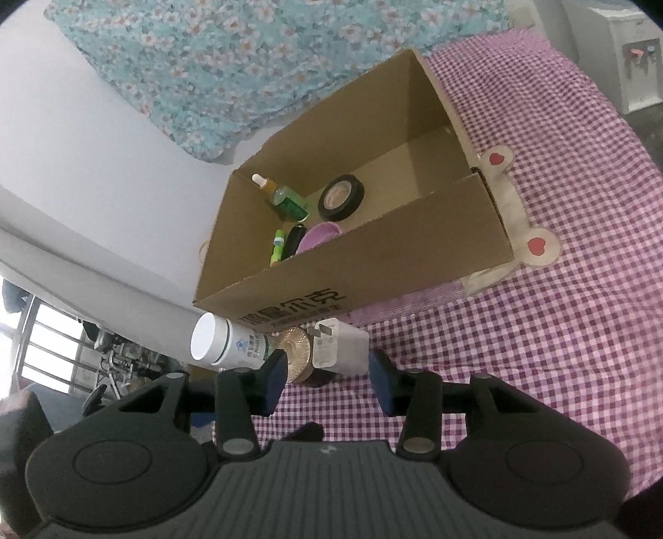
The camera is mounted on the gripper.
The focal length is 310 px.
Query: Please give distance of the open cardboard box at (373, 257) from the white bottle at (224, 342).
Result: Close to 15.6 centimetres.
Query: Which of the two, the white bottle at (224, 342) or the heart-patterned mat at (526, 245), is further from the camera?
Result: It's the white bottle.
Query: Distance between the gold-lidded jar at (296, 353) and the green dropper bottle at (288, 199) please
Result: About 20.9 centimetres apart.
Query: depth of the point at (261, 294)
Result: About 27.6 centimetres from the camera.
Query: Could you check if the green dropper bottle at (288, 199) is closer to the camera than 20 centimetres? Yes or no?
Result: no
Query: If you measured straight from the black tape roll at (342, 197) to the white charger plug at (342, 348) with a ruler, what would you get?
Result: Best guess: 21.2 centimetres.
